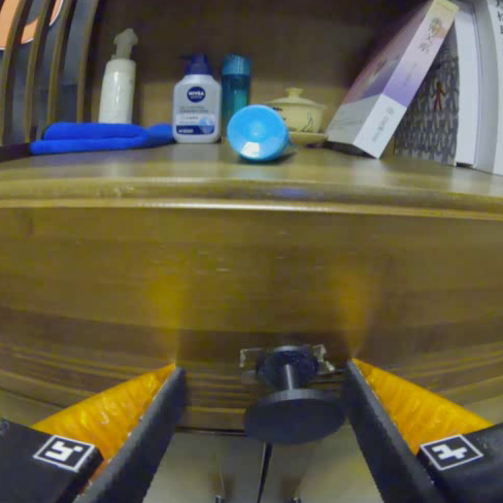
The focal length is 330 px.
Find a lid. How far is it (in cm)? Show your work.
Location: (255, 129)
Edge pixels: (226, 132), (288, 132)
Size in the image = 288 - 226 = 62 px
True size: about 3.6 cm
Depth = focal length * true size / size in the image = 330 * 3.6 / 62 = 19.2 cm
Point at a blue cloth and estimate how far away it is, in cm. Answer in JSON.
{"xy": [72, 137], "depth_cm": 30.8}
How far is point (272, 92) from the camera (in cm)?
44.1
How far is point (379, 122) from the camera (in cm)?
28.2
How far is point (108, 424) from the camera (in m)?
0.086
